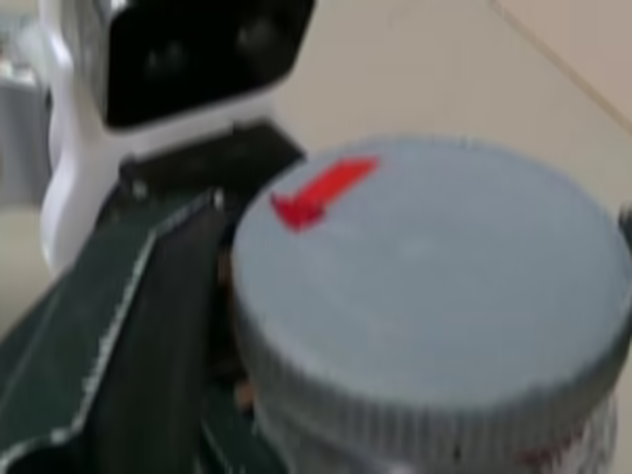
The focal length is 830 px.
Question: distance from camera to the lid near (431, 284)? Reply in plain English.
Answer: Depth: 9 cm.

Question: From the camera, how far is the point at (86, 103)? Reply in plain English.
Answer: Roughly 16 cm.

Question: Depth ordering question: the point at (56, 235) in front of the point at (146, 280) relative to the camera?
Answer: nope

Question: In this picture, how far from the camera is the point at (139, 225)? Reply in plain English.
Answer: Around 9 cm.

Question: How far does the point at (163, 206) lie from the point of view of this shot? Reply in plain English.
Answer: That's 9 cm.

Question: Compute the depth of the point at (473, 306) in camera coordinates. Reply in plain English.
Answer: Roughly 9 cm.

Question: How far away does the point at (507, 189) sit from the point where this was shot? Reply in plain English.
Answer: 10 cm from the camera.

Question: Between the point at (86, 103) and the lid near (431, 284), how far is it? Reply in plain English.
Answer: Looks like 9 cm.

